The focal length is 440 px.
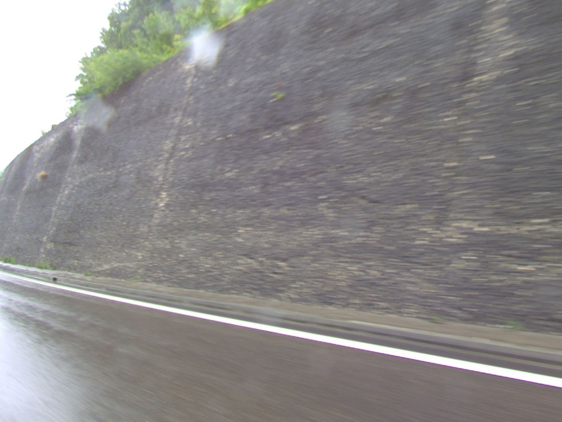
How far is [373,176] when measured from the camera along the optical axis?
8271 millimetres

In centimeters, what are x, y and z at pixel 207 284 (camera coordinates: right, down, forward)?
(-178, 174, 1090)

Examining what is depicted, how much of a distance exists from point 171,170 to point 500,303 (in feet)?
34.8

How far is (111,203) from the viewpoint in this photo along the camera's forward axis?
54.9ft

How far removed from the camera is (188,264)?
1184 cm

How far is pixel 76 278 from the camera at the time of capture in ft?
53.4

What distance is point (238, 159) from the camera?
11645 millimetres

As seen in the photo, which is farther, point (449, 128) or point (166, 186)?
point (166, 186)

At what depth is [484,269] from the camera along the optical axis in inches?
249

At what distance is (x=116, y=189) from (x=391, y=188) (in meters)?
11.9

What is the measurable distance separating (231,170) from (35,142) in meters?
27.3

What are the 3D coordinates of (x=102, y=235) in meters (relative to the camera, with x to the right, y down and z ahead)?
(-6.50, 0.89, 16.62)

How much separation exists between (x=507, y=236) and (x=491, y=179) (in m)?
0.95

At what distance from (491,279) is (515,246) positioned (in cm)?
57

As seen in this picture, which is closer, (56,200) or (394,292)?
(394,292)

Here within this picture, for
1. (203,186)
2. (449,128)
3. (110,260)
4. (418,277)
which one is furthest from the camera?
(110,260)

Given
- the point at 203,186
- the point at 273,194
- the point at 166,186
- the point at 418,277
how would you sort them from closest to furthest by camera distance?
the point at 418,277, the point at 273,194, the point at 203,186, the point at 166,186

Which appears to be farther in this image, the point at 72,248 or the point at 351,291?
the point at 72,248

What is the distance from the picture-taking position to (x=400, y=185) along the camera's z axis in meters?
7.79

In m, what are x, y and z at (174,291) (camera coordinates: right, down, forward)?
(-2.72, 2.01, 11.48)

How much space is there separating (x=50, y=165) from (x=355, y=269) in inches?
926

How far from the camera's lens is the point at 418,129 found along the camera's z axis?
7.96 meters

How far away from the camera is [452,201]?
22.9ft
